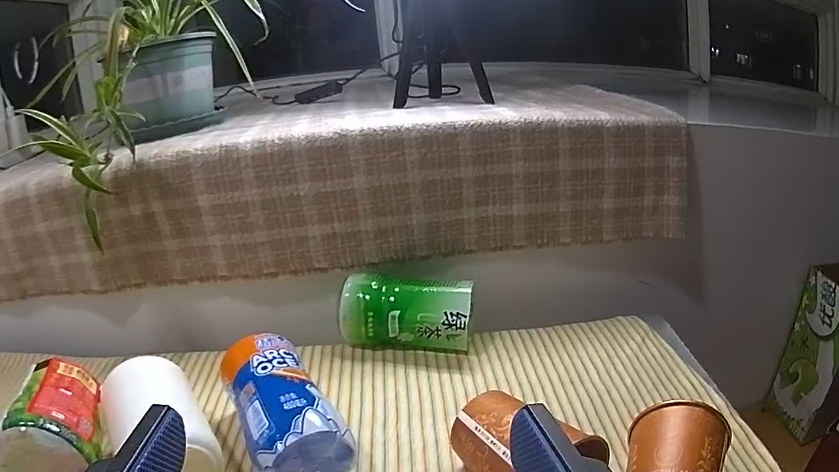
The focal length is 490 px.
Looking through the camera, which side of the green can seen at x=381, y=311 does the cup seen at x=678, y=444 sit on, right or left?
Right
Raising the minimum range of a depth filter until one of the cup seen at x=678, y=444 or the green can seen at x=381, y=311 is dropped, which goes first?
The cup
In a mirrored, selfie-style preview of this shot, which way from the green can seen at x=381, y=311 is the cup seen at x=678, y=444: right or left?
Left
